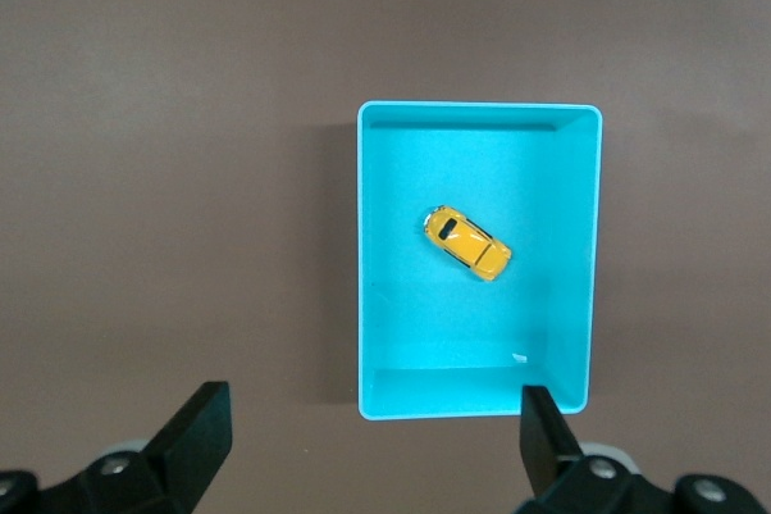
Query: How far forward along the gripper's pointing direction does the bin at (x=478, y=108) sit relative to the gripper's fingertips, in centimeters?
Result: About 34.1 cm.
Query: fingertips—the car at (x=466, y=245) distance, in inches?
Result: 15.3 in.
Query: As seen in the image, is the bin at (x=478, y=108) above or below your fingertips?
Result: In the image, the bin at (x=478, y=108) is above the fingertips.
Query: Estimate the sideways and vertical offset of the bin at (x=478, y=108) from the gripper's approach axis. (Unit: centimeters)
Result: Move the gripper 7.8 cm to the right and 12.7 cm up.
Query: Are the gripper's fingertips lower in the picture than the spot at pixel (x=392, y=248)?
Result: Yes.
